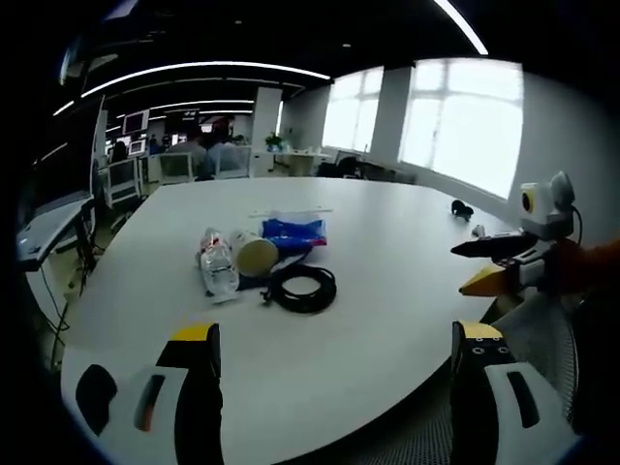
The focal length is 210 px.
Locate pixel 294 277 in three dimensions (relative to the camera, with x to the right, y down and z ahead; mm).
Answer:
(-62, 68, 358)

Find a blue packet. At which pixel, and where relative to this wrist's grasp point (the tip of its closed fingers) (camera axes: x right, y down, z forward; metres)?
[296, 232], offset (-0.067, -0.064, 0.308)

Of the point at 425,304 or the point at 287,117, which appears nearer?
the point at 425,304

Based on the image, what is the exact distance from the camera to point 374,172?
2.76 m

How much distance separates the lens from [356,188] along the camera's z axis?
44.86 inches

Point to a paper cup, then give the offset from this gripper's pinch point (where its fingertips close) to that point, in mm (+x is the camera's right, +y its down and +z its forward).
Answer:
[257,254], offset (-113, -27, 188)

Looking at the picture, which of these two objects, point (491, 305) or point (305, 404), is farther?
point (491, 305)

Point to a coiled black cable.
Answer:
(304, 287)

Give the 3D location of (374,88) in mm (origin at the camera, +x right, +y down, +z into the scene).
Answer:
(816, -2742, 2932)

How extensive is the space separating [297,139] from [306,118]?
0.71m

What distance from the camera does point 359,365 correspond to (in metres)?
0.22

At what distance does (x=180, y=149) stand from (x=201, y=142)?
0.29 meters

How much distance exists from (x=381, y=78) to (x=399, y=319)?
3947mm

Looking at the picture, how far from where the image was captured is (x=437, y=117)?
84.43 inches

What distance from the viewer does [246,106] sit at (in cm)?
501.9

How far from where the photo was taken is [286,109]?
5.84 metres

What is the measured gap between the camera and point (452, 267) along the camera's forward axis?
0.47 meters

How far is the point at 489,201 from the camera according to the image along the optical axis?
178.6 cm

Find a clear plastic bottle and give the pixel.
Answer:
(218, 264)

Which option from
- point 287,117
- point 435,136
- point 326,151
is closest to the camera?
point 435,136

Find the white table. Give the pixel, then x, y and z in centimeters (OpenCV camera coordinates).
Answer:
[387, 319], at (9.2, 12.5, 29.6)

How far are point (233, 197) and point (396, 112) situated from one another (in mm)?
2975
